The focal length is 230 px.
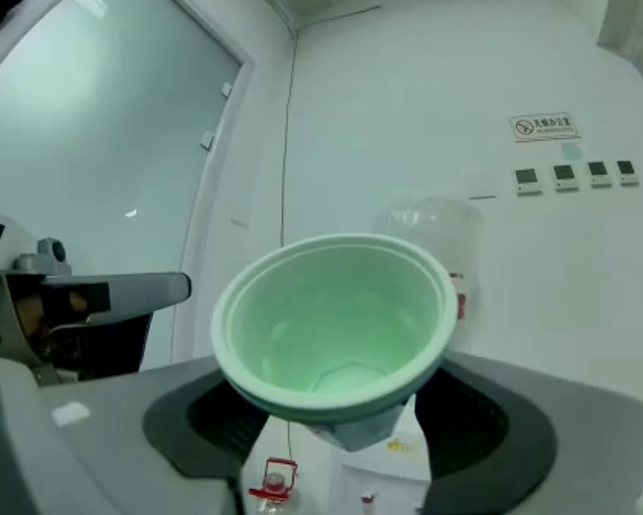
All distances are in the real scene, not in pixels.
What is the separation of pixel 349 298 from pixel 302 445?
3.237 feet

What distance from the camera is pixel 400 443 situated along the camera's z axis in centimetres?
38.9

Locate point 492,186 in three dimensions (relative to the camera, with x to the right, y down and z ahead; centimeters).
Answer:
(57.0, -22.9, 62.9)

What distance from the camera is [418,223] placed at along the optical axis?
0.50m

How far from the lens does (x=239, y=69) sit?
105.0 centimetres

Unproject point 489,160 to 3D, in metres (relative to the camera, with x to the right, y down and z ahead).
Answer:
(0.585, -0.331, 0.642)

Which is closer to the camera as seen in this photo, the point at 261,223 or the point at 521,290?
the point at 521,290

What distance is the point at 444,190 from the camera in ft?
2.32

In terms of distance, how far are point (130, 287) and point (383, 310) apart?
0.547 ft

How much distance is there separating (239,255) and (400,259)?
1.07 meters

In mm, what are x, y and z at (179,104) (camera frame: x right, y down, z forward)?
(-647, -655, 821)

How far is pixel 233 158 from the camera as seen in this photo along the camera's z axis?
1041 mm

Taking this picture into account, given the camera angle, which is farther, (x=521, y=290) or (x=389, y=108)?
(x=389, y=108)

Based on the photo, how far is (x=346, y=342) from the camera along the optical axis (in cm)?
10.9

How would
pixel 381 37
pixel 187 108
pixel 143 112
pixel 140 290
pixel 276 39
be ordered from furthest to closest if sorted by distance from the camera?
pixel 276 39, pixel 381 37, pixel 187 108, pixel 143 112, pixel 140 290

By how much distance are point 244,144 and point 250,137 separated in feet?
0.22

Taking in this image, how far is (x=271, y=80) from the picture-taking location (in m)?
1.23

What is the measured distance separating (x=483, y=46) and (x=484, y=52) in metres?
0.06

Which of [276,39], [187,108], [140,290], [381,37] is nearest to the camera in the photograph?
[140,290]

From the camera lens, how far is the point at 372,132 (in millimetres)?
884

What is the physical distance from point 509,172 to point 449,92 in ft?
1.47

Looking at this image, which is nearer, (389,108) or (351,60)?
(389,108)

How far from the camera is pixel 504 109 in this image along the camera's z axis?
62.5cm
